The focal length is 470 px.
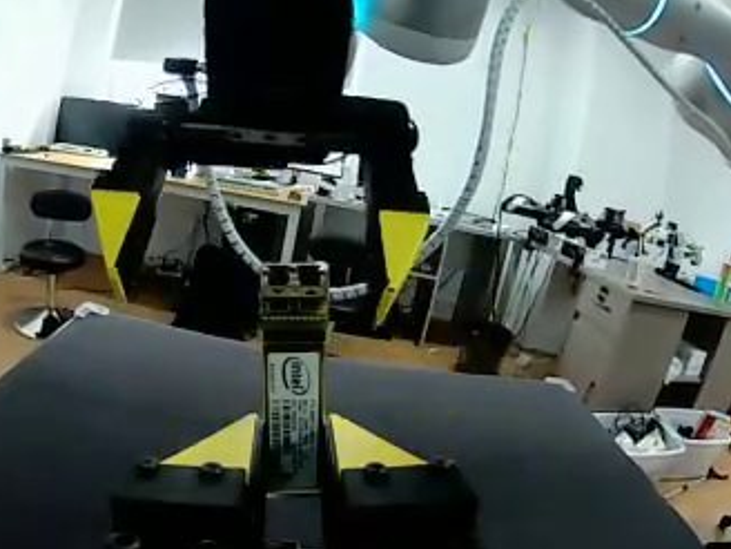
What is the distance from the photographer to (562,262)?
2325mm

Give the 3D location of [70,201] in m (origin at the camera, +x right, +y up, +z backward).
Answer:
(-1.346, 0.322, -1.829)

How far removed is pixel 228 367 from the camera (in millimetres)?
512

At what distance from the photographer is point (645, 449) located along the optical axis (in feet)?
5.015

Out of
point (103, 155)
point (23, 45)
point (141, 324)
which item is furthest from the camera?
point (103, 155)

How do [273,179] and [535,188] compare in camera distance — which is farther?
[535,188]

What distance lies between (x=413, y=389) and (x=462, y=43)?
39.2 cm

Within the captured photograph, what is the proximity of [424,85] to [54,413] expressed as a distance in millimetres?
2803

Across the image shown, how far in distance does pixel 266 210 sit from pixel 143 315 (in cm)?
85.2

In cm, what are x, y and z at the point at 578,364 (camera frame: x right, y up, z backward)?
(95.3, -40.5, -191.0)

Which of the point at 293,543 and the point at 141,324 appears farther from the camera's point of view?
the point at 141,324

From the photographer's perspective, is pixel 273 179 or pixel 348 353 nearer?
pixel 348 353

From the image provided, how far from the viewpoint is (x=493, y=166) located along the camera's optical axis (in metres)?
2.903

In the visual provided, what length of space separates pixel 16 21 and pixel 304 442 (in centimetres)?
292.8

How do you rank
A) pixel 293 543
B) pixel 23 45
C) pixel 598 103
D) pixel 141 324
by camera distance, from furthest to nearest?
pixel 598 103
pixel 23 45
pixel 141 324
pixel 293 543

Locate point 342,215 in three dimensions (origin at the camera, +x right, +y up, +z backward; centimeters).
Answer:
(-12.8, 32.8, -260.0)

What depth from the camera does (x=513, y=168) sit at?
9.532 feet

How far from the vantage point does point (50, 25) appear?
83.54 inches

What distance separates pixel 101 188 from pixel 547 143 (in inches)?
123.35

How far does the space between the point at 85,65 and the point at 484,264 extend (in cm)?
295.1

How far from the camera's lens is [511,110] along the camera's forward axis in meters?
2.816

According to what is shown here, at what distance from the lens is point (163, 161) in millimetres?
186

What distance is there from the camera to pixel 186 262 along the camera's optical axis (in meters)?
2.820
